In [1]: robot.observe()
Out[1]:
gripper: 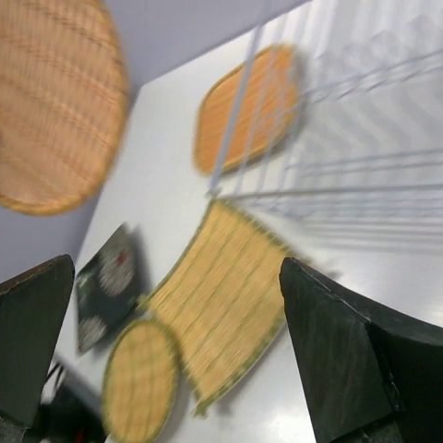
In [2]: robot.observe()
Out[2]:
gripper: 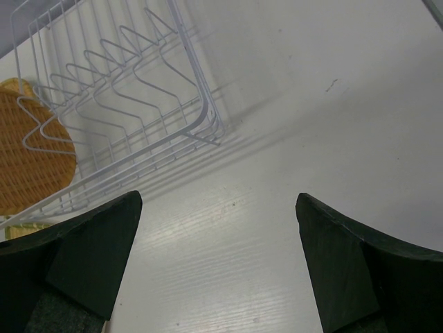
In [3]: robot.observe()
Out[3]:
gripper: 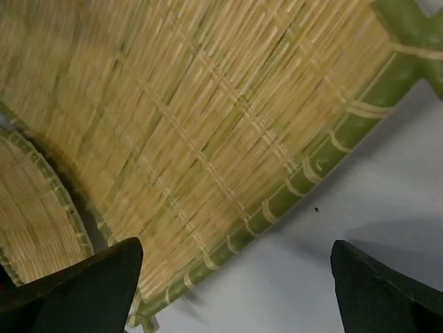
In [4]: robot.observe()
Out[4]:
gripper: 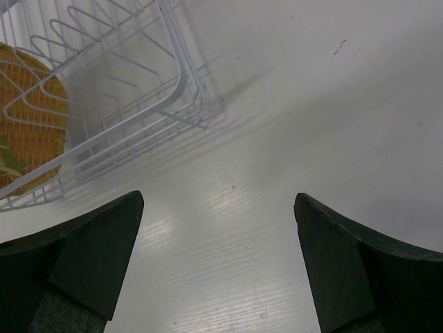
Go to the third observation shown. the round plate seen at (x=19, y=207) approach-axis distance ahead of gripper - 10.4cm.
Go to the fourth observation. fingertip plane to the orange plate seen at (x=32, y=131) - 14.6cm.
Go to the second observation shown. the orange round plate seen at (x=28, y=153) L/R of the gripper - Left.
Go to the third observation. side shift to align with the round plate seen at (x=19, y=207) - Left 19.1cm.
